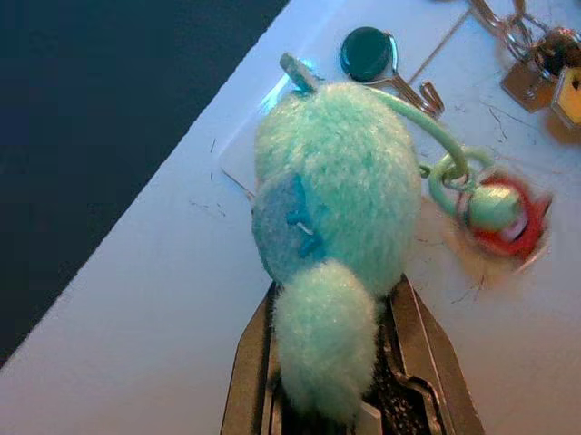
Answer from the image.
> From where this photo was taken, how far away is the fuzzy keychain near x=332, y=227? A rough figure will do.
approx. 0.07 m
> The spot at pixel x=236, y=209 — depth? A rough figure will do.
approx. 0.11 m
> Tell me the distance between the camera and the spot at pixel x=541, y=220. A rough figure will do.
approx. 0.10 m
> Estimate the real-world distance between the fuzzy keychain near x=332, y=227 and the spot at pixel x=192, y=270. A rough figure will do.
approx. 0.06 m
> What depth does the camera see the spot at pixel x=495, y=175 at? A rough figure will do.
approx. 0.10 m
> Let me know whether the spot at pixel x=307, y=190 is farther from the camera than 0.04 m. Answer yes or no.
yes
